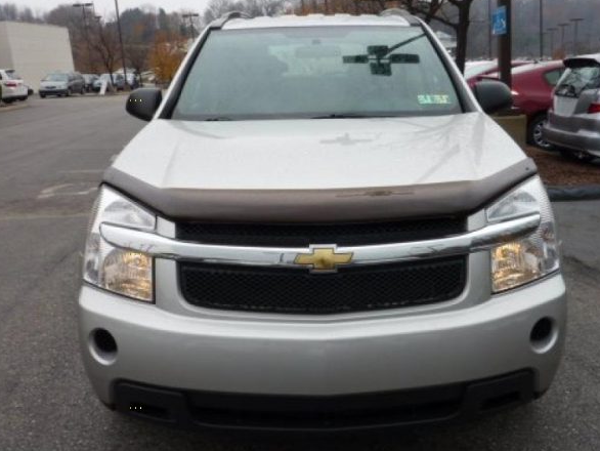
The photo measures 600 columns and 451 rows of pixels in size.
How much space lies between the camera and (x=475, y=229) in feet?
7.43

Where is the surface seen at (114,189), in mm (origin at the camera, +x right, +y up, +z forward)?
(-694, 137, 2510)

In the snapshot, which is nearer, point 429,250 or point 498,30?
point 429,250

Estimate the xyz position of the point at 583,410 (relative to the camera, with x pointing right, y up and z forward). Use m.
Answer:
(1.30, -0.85, 3.01)

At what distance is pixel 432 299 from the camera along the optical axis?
2.26 meters

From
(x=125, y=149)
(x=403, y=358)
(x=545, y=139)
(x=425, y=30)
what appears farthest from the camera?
(x=545, y=139)

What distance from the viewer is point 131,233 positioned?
2353 millimetres

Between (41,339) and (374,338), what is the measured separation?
8.54 ft

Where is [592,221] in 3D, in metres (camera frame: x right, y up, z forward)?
(2.88, 0.03, 6.37)

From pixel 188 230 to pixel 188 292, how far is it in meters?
0.21

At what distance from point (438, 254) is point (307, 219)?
46cm

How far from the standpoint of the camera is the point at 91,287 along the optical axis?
246cm

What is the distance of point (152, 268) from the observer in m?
2.31

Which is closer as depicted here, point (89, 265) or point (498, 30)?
point (89, 265)

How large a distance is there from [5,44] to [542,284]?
208 feet

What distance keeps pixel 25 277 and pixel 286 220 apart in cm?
375

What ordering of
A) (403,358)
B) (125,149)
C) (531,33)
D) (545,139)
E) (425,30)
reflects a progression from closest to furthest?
(403,358) → (125,149) → (425,30) → (545,139) → (531,33)

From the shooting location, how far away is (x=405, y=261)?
7.27ft

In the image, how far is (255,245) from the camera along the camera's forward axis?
2.23 m

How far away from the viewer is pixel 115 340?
231 centimetres

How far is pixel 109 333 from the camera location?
2.33 m

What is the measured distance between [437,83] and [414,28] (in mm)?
641

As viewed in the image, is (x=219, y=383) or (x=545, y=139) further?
(x=545, y=139)
